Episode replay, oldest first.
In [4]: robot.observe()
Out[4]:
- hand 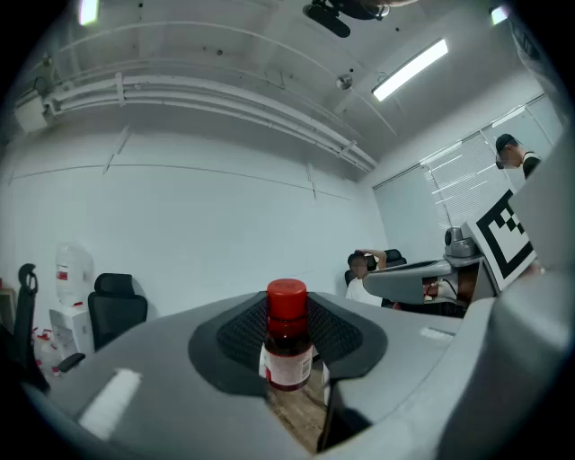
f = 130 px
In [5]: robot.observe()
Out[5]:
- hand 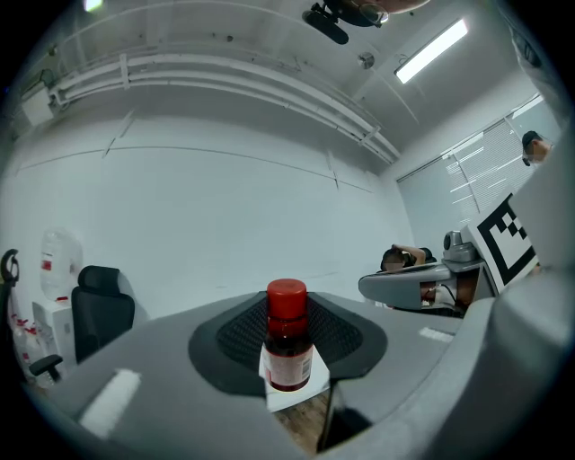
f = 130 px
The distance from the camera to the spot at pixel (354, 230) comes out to 4.8 ft.
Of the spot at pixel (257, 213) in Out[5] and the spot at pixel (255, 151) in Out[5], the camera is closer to the spot at pixel (257, 213) in Out[5].
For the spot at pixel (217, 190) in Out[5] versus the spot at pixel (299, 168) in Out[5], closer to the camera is the spot at pixel (217, 190) in Out[5].
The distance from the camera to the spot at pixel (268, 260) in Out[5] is 3.1 ft.
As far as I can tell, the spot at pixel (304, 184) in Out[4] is 5.9 ft from the camera.
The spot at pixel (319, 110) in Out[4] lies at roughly 5.5 ft from the camera.
